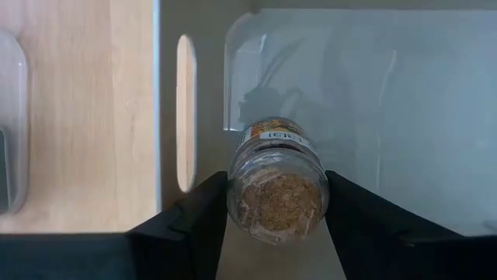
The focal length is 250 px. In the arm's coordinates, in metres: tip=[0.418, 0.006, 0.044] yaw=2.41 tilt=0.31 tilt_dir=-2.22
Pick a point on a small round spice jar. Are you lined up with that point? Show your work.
Small round spice jar: pixel (276, 190)
Where the gripper would land: (273, 186)
Error right in the image ≈ -0.001 m
Error up in the image ≈ 0.004 m
Image right, in the arm's axes = (cos(yaw), sin(yaw)) = (cos(2.41), sin(2.41)) = (-0.744, 0.668)
Image up, in the arm's axes = (-sin(yaw), cos(yaw)) = (-0.668, -0.744)
Move = error right × image right + error up × image up = -0.001 × (-0.744, 0.668) + 0.004 × (-0.668, -0.744) = (-0.002, -0.004) m
Goal = tip + move = (0.418, 0.006) + (-0.002, -0.004) = (0.416, 0.002) m
Length of the move = √((-0.002)² + (-0.004)²) = 0.004 m
Lined up (within 0.02 m)? 0.004 < 0.02, so yes
